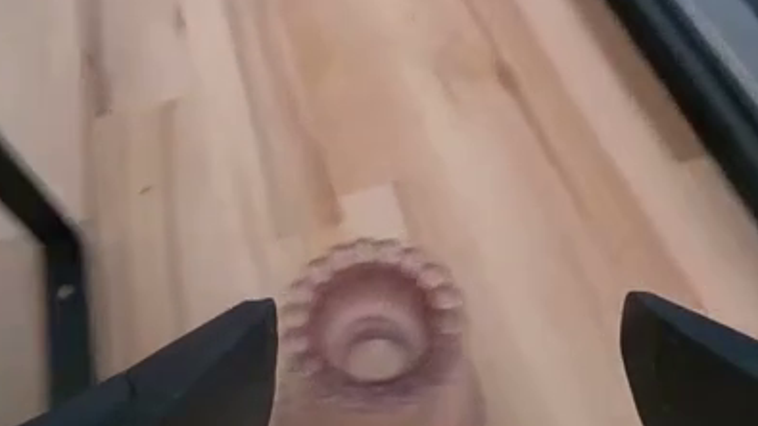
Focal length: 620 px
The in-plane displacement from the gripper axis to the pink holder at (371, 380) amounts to 16 mm to the left and 24 mm down.
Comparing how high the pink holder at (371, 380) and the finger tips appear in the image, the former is lower.
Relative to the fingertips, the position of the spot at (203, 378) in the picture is lower.
